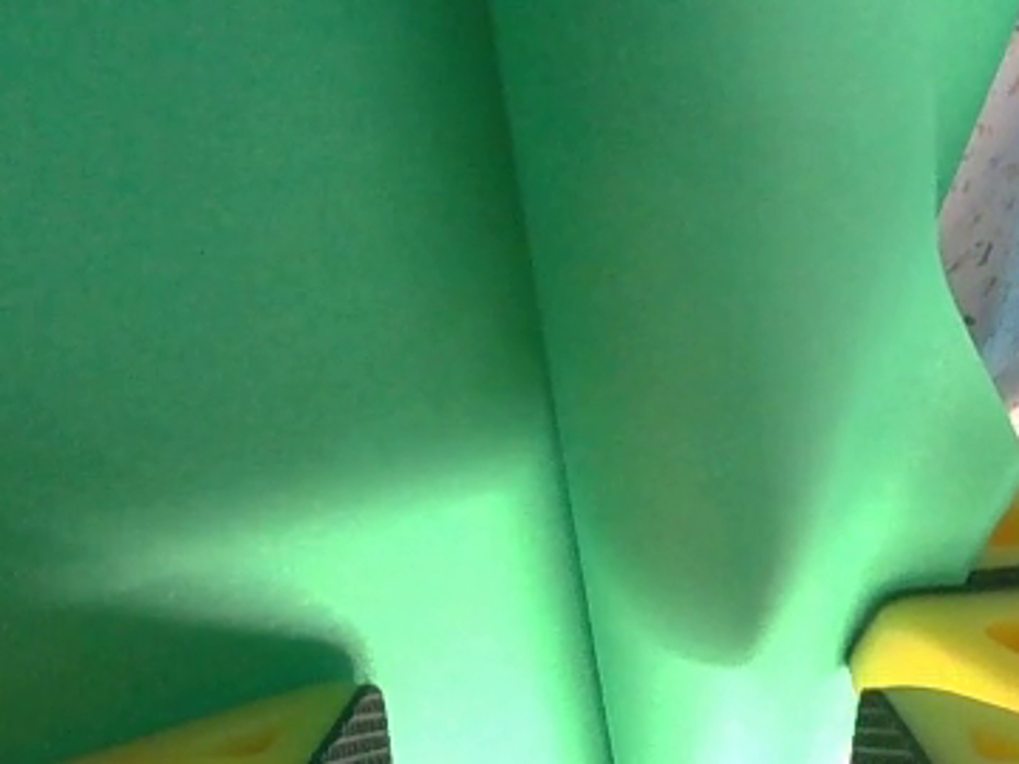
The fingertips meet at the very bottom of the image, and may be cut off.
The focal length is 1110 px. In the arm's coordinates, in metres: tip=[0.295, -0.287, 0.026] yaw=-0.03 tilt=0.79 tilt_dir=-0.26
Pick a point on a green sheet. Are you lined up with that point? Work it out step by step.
Green sheet: at (258, 459)
Going straight down, the gripper lands at: (514, 641)
Offset right in the image ~ -0.018 m
Offset up in the image ~ 0.032 m
Image right, in the arm's axes = (cos(yaw), sin(yaw)) = (cos(-0.03), sin(-0.03)) = (1.000, -0.030)
Image up, in the arm's axes = (-sin(yaw), cos(yaw)) = (0.030, 1.000)
Move = offset right * image right + offset up * image up = -0.018 * (1.000, -0.030) + 0.032 * (0.030, 1.000) = (-0.017, 0.033) m
New position = tip + move = (0.295, -0.287) + (-0.017, 0.033) = (0.278, -0.254) m
Distance to move = sqrt((-0.017)**2 + 0.033**2) = 0.037 m
Lined up (within 0.02 m)? 0.037 >= 0.02, so no
